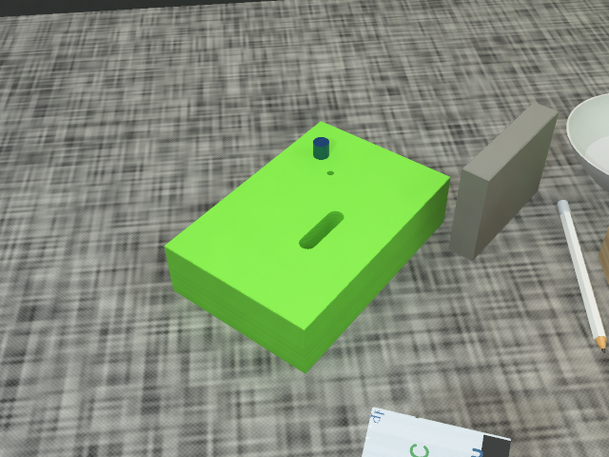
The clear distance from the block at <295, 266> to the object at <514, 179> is 1.6 cm.
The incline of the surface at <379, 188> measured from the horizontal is 0°.
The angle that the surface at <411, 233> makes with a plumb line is 0°.
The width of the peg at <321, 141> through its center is 1.1 cm.
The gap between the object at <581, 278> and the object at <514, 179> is 1.8 cm.
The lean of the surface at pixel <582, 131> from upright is 37°.
